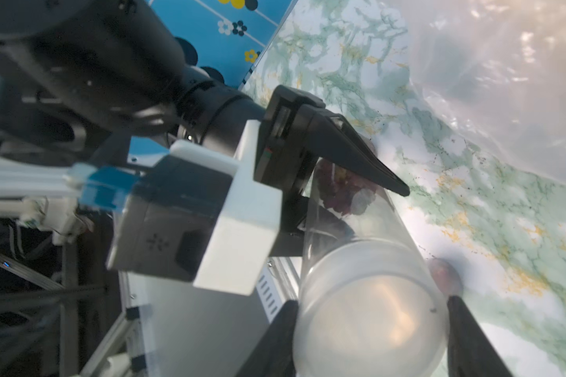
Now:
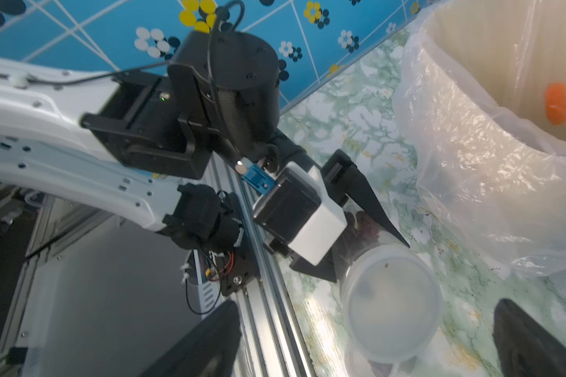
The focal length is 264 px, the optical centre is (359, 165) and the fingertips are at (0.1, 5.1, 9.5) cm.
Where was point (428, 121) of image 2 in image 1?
out of view
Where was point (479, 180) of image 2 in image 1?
[519, 31]
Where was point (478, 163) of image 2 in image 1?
out of view
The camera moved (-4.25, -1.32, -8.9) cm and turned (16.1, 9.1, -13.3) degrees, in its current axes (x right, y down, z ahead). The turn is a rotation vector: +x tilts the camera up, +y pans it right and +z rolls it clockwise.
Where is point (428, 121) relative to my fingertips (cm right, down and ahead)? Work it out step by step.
Same point in image 1: out of view, so can't triangulate
Depth ≈ 21.8 cm
Right of the camera ≈ 5.7 cm
Down from the camera ≈ -3.4 cm
From the fingertips = (right, down, depth) − fingertips = (5.7, -3.4, 21.8) − (0.1, 5.1, 9.5) = (5.6, -8.5, 12.3) cm
Between the fingers? no
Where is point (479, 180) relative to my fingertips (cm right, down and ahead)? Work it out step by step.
Same point in image 1: (519, 31)
Lens distortion: small, but non-square pixels can throw off triangulation
Depth ≈ 18.3 cm
Right of the camera = (x − centre x) × depth / focal length = (479 − 359) × 18.3 / 264 = 8.3 cm
Down from the camera = (y − centre y) × depth / focal length = (180 − 165) × 18.3 / 264 = 1.0 cm
From the fingertips = (right, down, depth) − fingertips = (8.3, 1.0, 18.3) − (0.1, 5.1, 9.5) = (8.2, -4.1, 8.8) cm
Between the fingers? no
